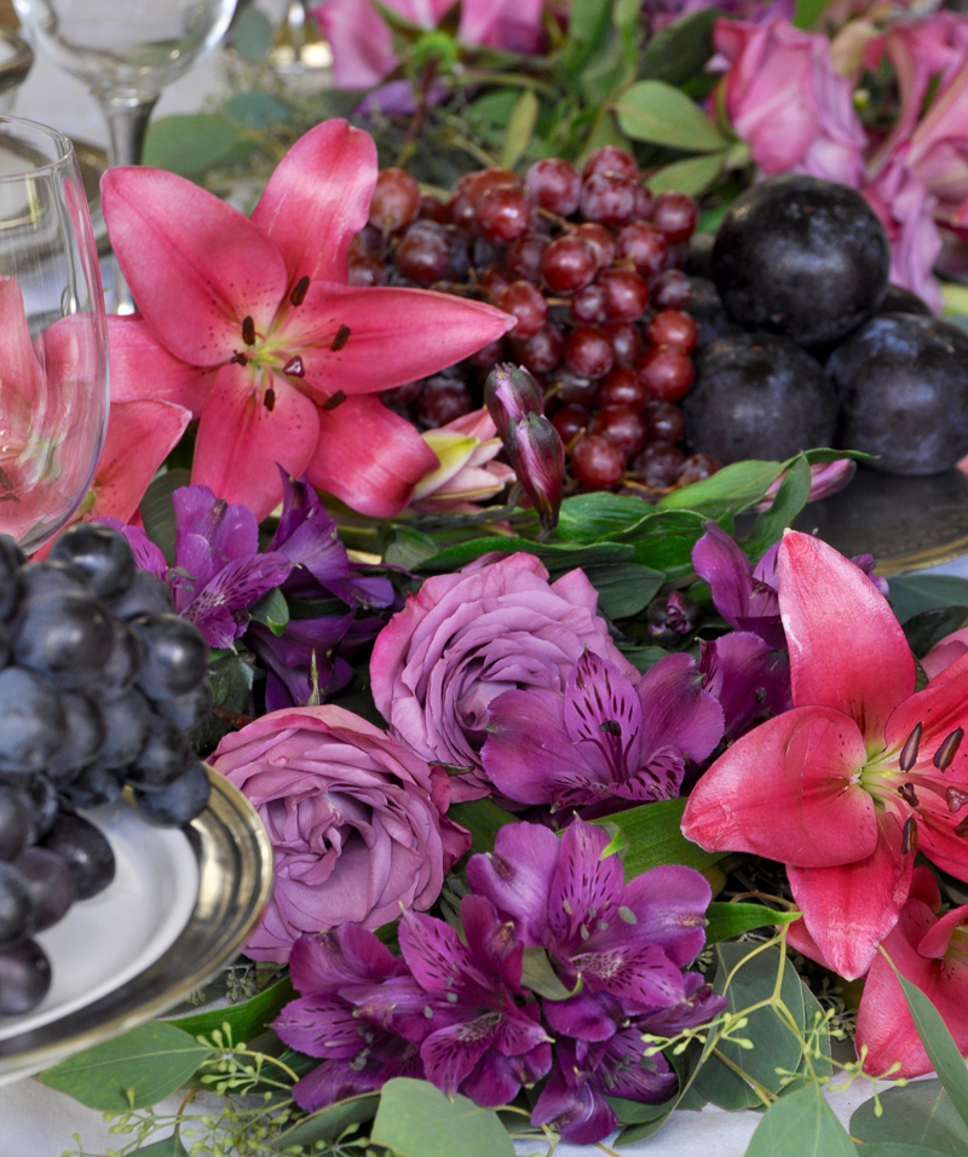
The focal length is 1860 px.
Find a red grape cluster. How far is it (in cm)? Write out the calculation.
Position in the image: (557, 301)
Edges: (382, 171), (716, 465)
Apparent size = √((716 − 382)² + (465 − 171)²) = 445 px
Real size ≈ 16.0 cm
Distance = focal length × real size / apparent size = 1860 × 16.0 / 445 = 66.9 cm
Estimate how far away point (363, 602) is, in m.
0.534
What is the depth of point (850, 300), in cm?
69.5
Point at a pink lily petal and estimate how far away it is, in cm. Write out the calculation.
Position in the image: (386, 334)
Edges: (287, 344), (514, 322)
Apparent size = √((514 − 287)² + (344 − 322)²) = 228 px
Real size ≈ 7.1 cm
Distance = focal length × real size / apparent size = 1860 × 7.1 / 228 = 57.9 cm
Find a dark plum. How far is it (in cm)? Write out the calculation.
Position in the image: (801, 259)
Edges: (715, 243), (887, 274)
Apparent size = √((887 − 715)² + (274 − 243)²) = 175 px
Real size ≈ 6.5 cm
Distance = focal length × real size / apparent size = 1860 × 6.5 / 175 = 69.1 cm
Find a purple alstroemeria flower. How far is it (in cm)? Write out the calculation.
Position in the image: (595, 919)
Edges: (494, 846), (685, 989)
Apparent size = √((685 − 494)² + (989 − 846)²) = 239 px
Real size ≈ 5.8 cm
Distance = focal length × real size / apparent size = 1860 × 5.8 / 239 = 45.1 cm
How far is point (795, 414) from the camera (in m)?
0.668
